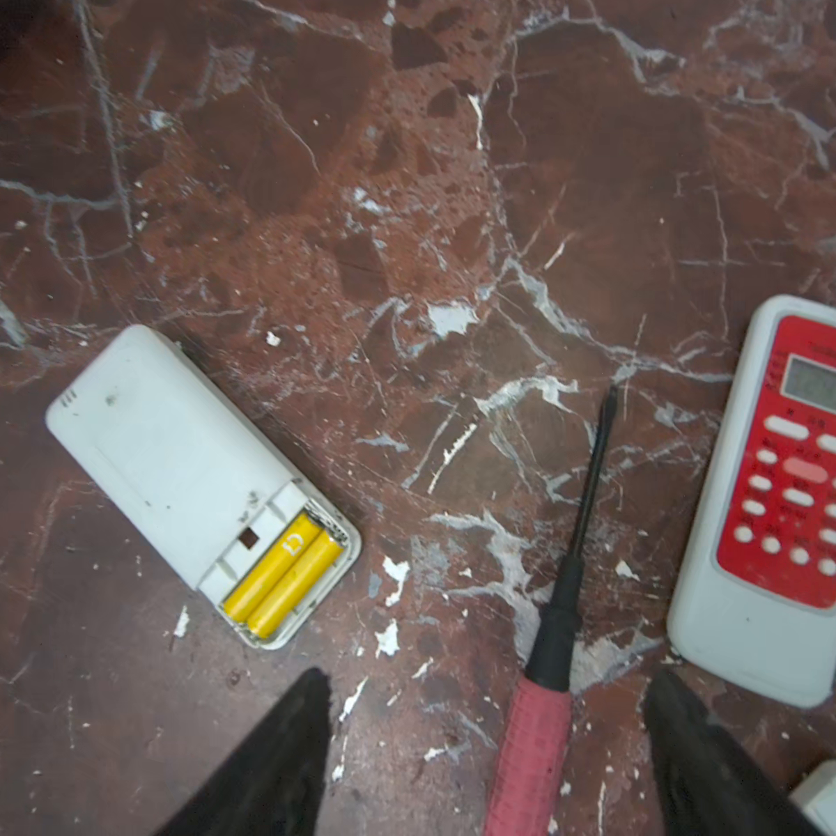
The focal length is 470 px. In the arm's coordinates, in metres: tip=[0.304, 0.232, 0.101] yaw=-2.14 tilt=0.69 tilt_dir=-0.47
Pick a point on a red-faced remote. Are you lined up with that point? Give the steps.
Red-faced remote: at (786, 499)
Spot straight below the gripper: (495, 616)
Error right in the image ~ 0.104 m
Error up in the image ~ 0.039 m
Image right, in the arm's axes = (cos(yaw), sin(yaw)) = (cos(-2.14), sin(-2.14)) = (-0.539, -0.842)
Image up, in the arm's axes = (-sin(yaw), cos(yaw)) = (0.842, -0.539)
Move = error right * image right + error up * image up = 0.104 * (-0.539, -0.842) + 0.039 * (0.842, -0.539) = (-0.023, -0.109) m
Goal = tip + move = (0.304, 0.232) + (-0.023, -0.109) = (0.281, 0.123) m
Length of the move = sqrt((-0.023)**2 + (-0.109)**2) = 0.111 m
Lined up (within 0.02 m)? 0.111 >= 0.02, so no
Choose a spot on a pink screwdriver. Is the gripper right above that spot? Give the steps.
Pink screwdriver: at (535, 747)
Spot straight below the gripper: (495, 616)
Error right in the image ~ 0.013 m
Error up in the image ~ -0.035 m
Image right, in the arm's axes = (cos(yaw), sin(yaw)) = (cos(-2.14), sin(-2.14)) = (-0.539, -0.842)
Image up, in the arm's axes = (-sin(yaw), cos(yaw)) = (0.842, -0.539)
Move = error right * image right + error up * image up = 0.013 * (-0.539, -0.842) + (-0.035) * (0.842, -0.539) = (-0.036, 0.008) m
Goal = tip + move = (0.304, 0.232) + (-0.036, 0.008) = (0.268, 0.240) m
Length of the move = sqrt((-0.036)**2 + 0.008**2) = 0.037 m
Lined up (within 0.02 m)? 0.037 >= 0.02, so no
